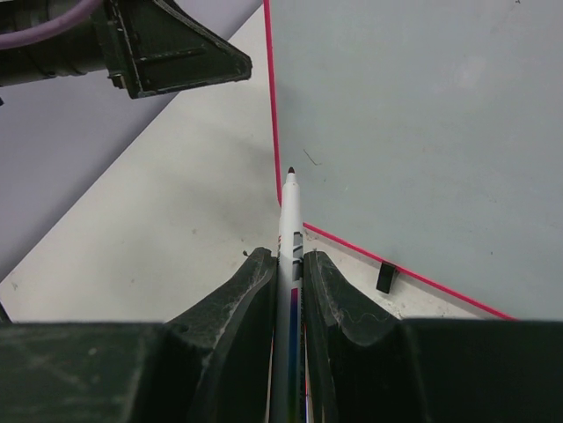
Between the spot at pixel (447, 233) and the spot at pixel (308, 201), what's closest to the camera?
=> The spot at pixel (447, 233).
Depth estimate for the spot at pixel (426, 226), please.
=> 12.1 inches.
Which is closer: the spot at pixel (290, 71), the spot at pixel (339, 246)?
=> The spot at pixel (290, 71).
